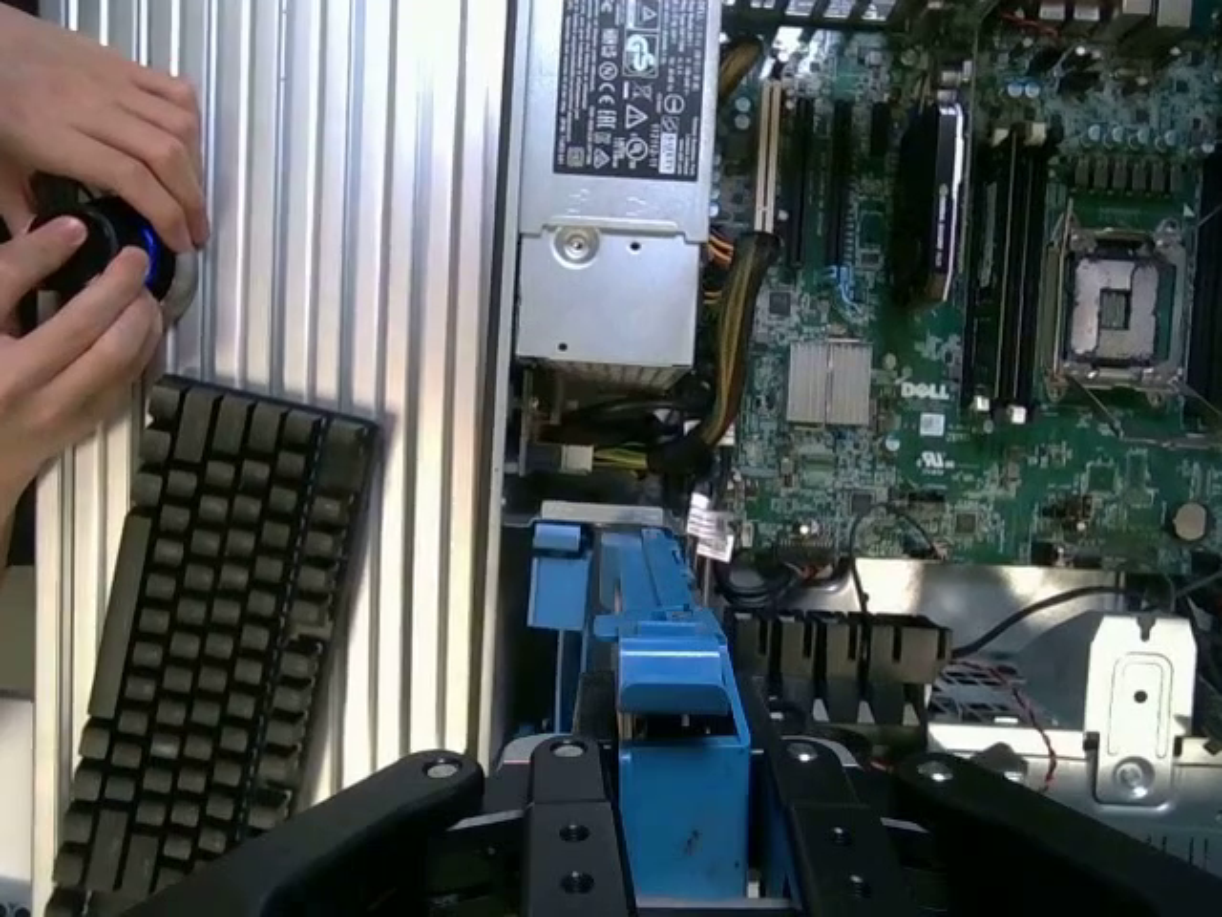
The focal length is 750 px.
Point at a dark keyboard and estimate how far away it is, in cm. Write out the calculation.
Position in the image: (209, 629)
Opposite edges: (102, 643), (318, 690)
Span in the image = √((318 − 102)² + (690 − 643)²) = 221 px
Actual span ≈ 12.0 cm
Distance = focal length × actual span ÷ span in the image = 750 × 12.0 ÷ 221 = 40.7 cm
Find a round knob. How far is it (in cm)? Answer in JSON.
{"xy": [96, 247], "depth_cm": 38.1}
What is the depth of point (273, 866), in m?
0.08
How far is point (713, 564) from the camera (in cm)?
42.1
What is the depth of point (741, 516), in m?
0.41
